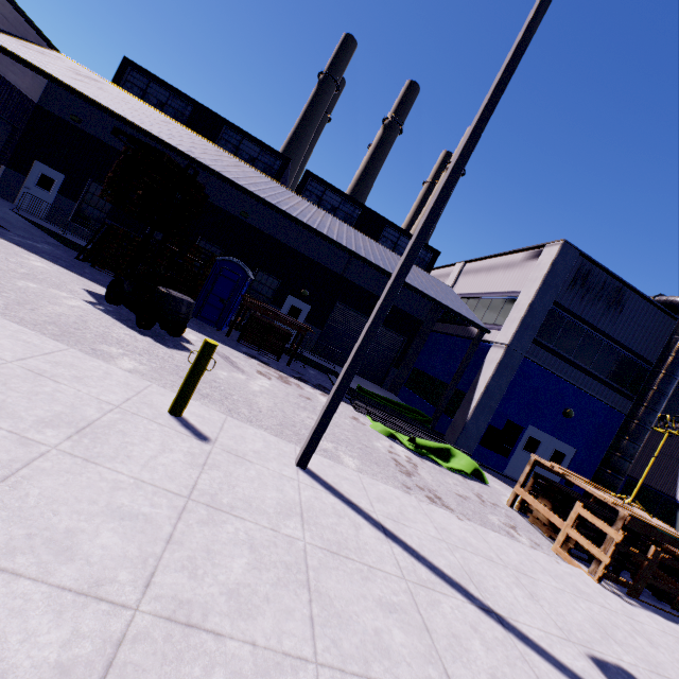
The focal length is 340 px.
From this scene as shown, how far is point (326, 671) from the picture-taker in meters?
2.41

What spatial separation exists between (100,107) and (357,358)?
14.2 m

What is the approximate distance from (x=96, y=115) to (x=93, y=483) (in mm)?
21883

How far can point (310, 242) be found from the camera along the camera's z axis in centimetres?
1991

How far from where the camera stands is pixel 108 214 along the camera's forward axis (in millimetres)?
17984

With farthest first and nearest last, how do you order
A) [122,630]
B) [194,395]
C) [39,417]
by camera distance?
[194,395] → [39,417] → [122,630]

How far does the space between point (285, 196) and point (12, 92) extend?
1315 centimetres

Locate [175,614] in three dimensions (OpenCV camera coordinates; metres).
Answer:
(-1.09, 1.83, 2.26)

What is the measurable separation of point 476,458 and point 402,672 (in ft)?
45.1

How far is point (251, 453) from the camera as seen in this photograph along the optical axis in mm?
4973

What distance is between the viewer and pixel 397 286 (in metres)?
5.26

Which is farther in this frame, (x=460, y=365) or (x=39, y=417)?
(x=460, y=365)

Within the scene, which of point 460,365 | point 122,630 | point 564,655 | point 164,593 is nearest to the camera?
point 122,630

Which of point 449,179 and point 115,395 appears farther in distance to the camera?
point 449,179

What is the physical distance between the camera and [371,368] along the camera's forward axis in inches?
853

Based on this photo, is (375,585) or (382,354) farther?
(382,354)

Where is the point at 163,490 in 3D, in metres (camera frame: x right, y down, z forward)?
(-1.72, 1.48, 3.32)

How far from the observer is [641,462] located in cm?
1534

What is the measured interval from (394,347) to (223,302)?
1150cm

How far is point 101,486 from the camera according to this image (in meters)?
2.98

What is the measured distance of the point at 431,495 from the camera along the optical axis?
766 cm

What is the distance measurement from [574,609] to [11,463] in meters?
7.66

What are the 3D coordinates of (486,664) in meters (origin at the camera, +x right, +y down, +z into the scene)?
(1.41, 3.12, 3.26)
